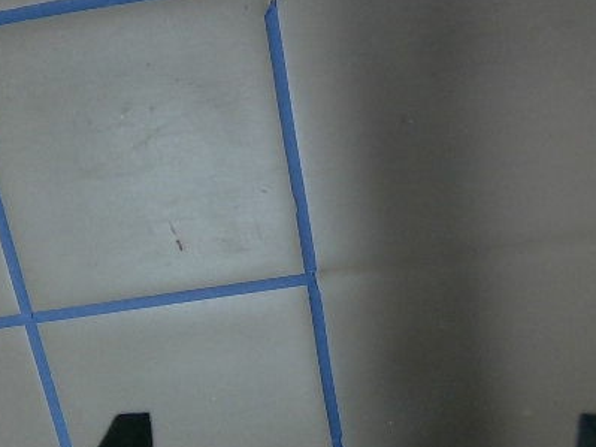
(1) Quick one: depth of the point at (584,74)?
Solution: 0.516 metres.
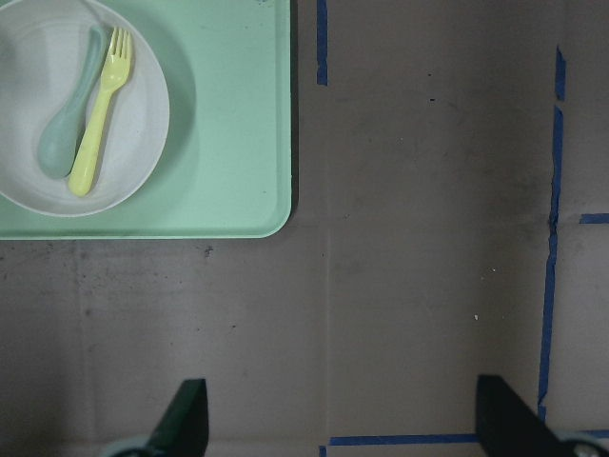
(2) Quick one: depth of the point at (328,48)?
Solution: 0.424 metres.
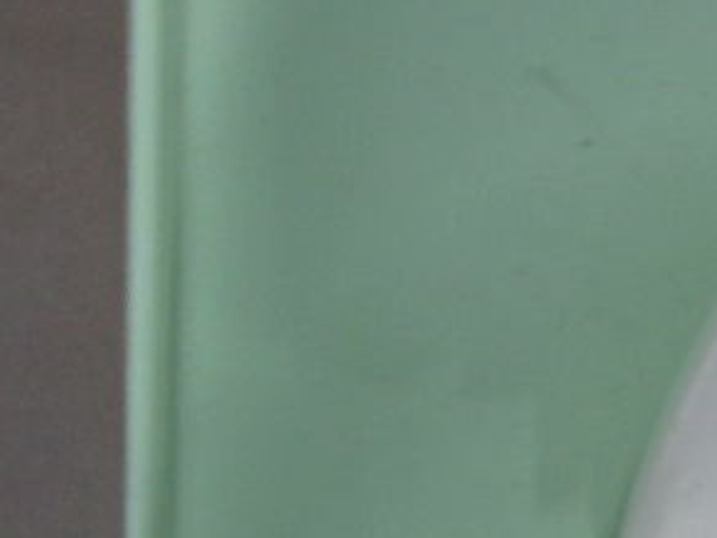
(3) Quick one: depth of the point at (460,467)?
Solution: 0.167 metres.
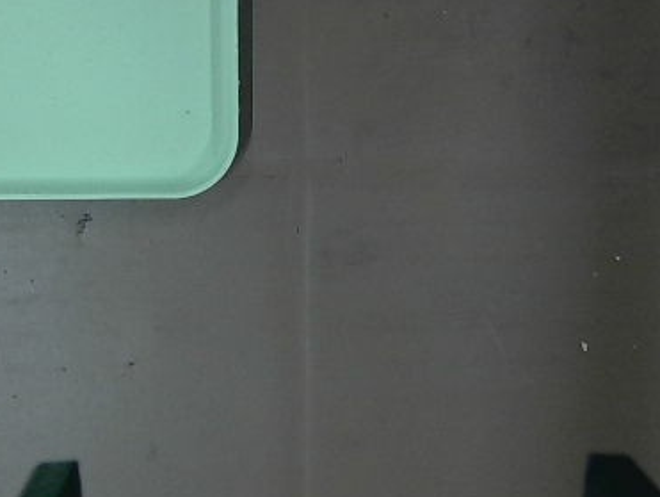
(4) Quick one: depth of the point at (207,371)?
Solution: 0.457 metres.
